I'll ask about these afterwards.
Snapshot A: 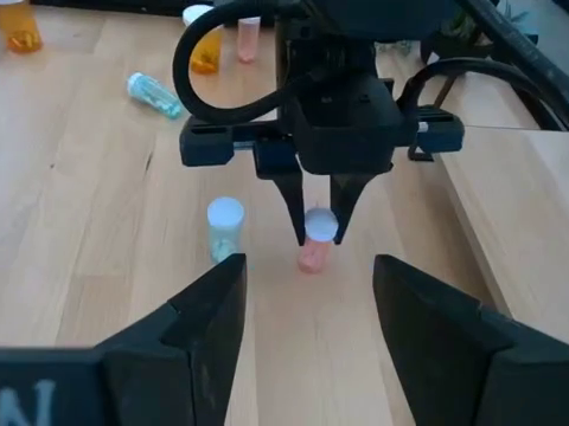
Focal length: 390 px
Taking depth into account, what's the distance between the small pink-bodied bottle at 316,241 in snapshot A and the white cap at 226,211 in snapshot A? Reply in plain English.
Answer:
The distance is about 7.1 centimetres.
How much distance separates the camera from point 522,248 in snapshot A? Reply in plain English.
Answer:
The depth is 31.9 centimetres.
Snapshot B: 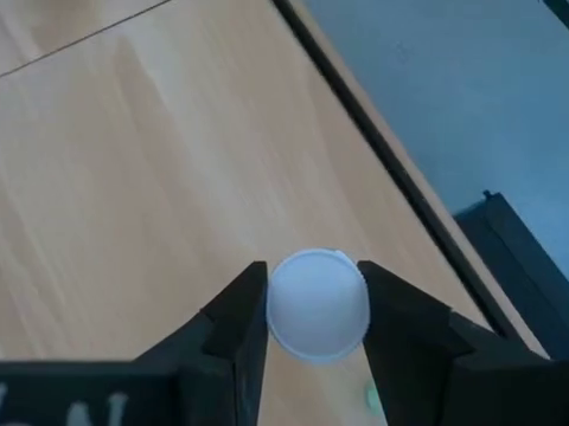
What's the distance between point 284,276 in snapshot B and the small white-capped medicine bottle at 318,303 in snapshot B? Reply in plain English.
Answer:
My estimate is 1.0 centimetres.
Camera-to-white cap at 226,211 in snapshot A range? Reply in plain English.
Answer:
Roughly 27.9 centimetres.
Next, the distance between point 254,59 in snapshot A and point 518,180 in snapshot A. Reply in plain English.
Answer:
It's about 34.0 centimetres.
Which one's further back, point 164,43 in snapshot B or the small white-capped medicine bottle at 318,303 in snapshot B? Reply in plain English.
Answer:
It's point 164,43 in snapshot B.
